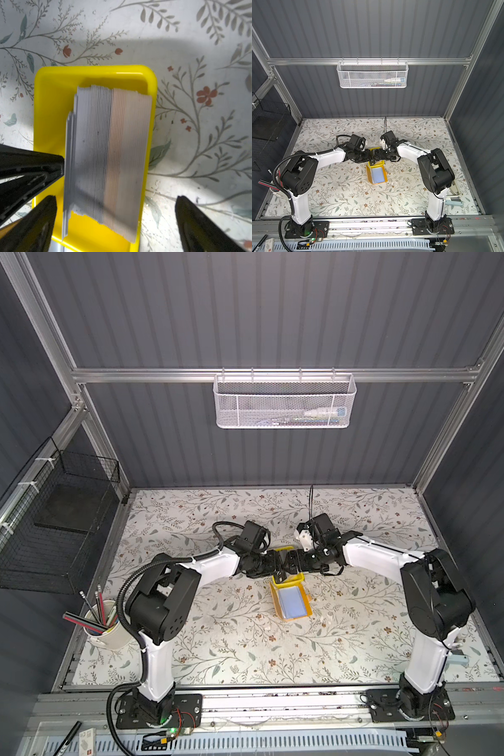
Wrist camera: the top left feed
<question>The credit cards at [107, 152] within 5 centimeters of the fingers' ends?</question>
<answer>yes</answer>
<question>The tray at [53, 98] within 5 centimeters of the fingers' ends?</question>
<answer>no</answer>
